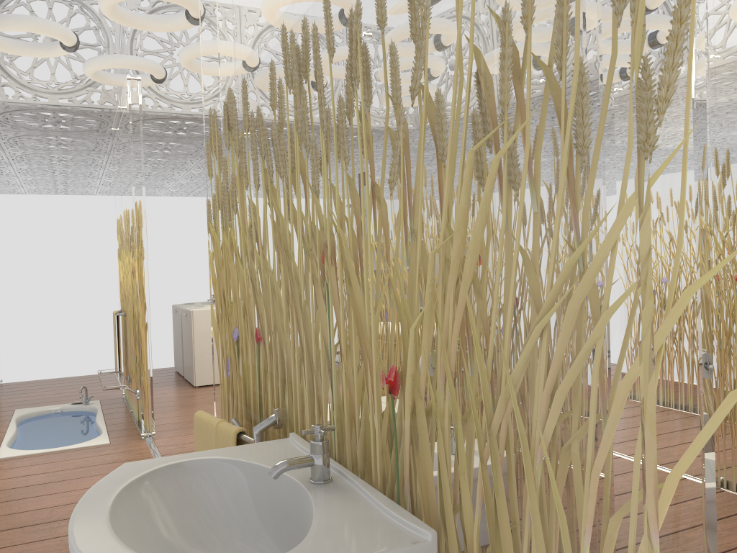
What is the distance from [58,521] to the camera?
3.10 meters

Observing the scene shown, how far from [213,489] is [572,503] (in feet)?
2.68

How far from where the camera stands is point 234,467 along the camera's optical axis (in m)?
1.25

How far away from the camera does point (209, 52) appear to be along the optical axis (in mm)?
2016

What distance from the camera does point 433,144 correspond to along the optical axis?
2.68ft

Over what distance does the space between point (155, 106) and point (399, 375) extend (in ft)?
20.5

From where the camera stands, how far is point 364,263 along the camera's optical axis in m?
1.02

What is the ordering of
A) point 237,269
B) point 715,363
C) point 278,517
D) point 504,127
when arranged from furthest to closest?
point 715,363 > point 237,269 > point 278,517 > point 504,127

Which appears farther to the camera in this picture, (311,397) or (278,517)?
(311,397)

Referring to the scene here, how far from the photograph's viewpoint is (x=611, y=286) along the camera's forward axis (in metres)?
0.56

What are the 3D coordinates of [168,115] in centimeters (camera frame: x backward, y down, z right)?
(-652, -164, -204)

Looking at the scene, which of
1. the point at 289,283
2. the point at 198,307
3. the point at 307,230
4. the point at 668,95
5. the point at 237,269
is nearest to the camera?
the point at 668,95

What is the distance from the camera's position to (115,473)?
3.89ft

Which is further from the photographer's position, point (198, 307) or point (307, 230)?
point (198, 307)

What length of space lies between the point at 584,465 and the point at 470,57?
0.46 meters

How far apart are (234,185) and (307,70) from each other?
64 cm

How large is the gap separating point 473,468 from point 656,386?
10.5 inches

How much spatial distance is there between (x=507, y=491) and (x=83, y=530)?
62 centimetres

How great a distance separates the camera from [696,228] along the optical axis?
0.56 m

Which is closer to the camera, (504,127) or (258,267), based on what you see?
(504,127)

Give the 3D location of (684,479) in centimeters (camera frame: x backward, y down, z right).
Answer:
(-58, 18, 29)

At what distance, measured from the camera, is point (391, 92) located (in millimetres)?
918

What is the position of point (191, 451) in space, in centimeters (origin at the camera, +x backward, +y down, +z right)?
(-423, 116, -118)
